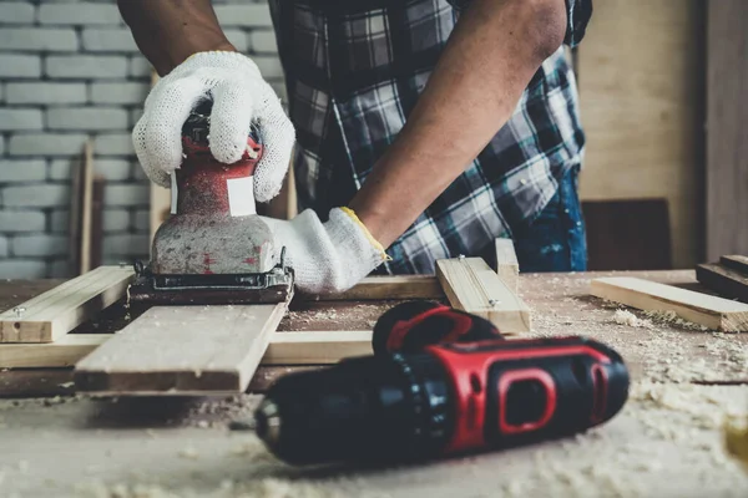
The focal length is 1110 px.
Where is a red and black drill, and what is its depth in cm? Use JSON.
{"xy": [440, 392], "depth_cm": 54.7}
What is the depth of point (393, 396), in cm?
54.1
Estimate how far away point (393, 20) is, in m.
1.059
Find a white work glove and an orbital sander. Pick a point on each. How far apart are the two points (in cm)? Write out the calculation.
White work glove: pixel (226, 118), depth ≈ 76.2 cm
Orbital sander: pixel (212, 232), depth ≈ 77.2 cm
Difference in the image plane ≈ 7.8 cm
Depth difference = 77.2 - 76.2 = 1.0 cm
Total distance = √(difference in the image plane² + depth difference²) = √(7.8² + 1.0²) = 7.9 cm
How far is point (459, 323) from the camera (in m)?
0.638
